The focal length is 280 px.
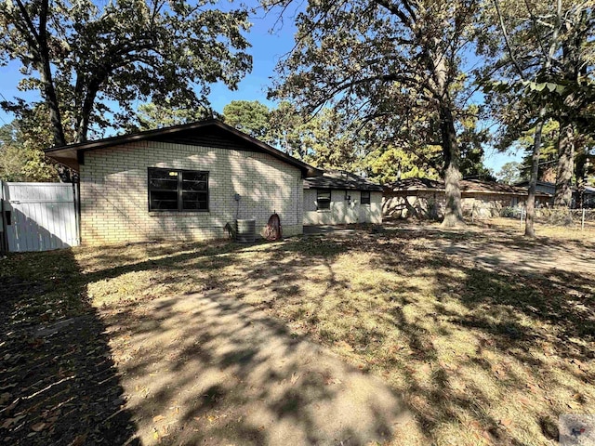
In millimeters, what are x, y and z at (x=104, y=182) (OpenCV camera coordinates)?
(-6133, -1286, 9031)

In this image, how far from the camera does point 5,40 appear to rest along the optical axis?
45.2 ft

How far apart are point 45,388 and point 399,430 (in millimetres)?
2964

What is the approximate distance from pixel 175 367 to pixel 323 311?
2084 millimetres

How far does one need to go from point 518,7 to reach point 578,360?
16.0m

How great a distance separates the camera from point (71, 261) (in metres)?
6.94

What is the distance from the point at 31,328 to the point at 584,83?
6.29m

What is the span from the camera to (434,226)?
57.6 ft

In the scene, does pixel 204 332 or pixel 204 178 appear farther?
pixel 204 178

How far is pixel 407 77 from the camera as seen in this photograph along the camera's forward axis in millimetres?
14500

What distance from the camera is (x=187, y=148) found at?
10227 mm

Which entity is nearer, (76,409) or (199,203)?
(76,409)

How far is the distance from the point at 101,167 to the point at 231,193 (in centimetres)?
423

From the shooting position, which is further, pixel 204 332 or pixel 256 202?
pixel 256 202

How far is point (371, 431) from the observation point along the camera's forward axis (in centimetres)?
204

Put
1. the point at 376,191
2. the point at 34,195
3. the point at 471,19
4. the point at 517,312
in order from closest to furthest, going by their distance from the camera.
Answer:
the point at 517,312 < the point at 34,195 < the point at 471,19 < the point at 376,191

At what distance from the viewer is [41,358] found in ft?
9.63

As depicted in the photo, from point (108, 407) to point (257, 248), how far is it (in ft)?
22.9

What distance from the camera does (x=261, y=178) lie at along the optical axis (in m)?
11.8

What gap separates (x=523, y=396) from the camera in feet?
7.91

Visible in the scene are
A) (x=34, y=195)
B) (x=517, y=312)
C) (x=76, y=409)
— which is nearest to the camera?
(x=76, y=409)

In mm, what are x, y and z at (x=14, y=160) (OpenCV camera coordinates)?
(-37527, -8319, 37656)

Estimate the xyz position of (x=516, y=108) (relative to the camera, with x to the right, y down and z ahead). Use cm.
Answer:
(947, -497, 1229)
